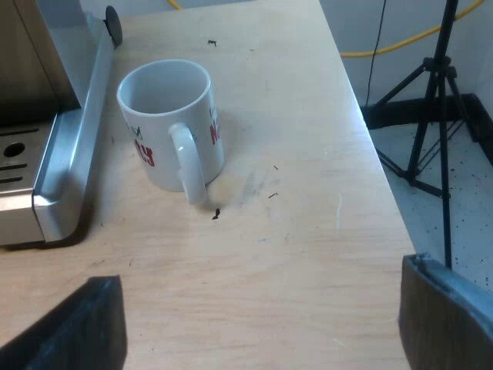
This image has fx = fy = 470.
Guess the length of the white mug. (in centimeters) 12.2cm
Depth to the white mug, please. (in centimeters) 38.3cm
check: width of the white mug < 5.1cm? nope
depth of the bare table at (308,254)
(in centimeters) 39.3cm
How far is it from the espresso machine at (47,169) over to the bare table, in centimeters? 23.3cm
